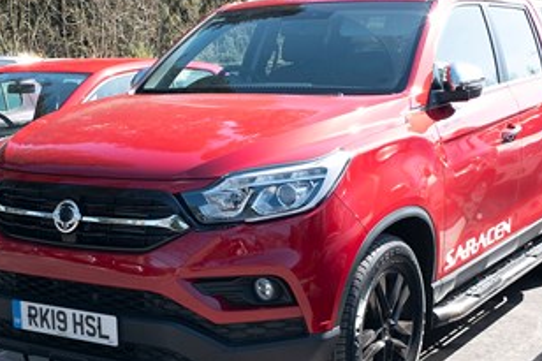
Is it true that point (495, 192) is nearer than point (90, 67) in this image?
Yes

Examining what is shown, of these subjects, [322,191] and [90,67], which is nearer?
[322,191]

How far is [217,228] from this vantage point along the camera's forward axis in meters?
3.75

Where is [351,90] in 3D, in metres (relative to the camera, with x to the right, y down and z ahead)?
(0.38, -0.42, 4.73)

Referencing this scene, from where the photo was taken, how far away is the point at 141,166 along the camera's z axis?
3.89 m

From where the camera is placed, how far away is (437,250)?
4.65m

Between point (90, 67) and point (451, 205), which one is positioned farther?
point (90, 67)

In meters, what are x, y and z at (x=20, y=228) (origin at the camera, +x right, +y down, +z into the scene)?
(-1.06, 0.20, 4.12)

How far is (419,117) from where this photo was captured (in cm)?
460

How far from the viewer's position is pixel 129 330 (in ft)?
12.5

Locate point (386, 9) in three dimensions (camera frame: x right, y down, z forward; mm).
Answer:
(597, -884, 5199)

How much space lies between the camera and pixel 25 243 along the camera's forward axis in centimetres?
406

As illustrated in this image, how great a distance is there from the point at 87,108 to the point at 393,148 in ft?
5.22

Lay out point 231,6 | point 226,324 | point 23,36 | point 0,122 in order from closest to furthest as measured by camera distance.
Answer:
point 226,324 → point 231,6 → point 0,122 → point 23,36

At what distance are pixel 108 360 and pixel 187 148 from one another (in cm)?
90

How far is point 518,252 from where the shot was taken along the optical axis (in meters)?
6.12

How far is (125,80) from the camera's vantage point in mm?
7442

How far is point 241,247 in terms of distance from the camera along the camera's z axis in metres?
3.73

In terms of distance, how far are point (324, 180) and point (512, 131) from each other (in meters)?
2.07

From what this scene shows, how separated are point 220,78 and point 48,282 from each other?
165 centimetres

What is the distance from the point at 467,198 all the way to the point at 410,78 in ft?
2.30

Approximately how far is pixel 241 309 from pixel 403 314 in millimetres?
1041

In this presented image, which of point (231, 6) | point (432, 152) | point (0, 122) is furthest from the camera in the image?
point (0, 122)
